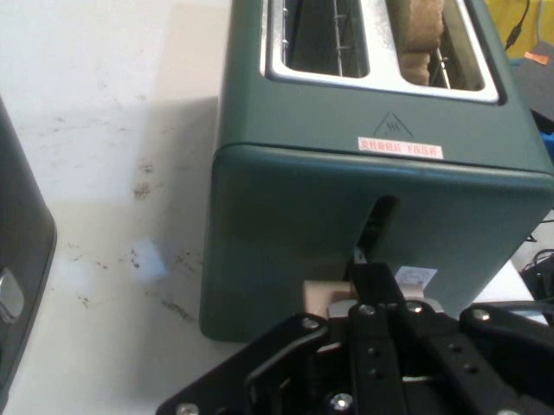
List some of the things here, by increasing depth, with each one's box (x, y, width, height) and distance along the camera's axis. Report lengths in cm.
- green toaster: [200, 0, 354, 341]; 17.5 cm
- black cable: [505, 0, 26, 51]; 110.2 cm

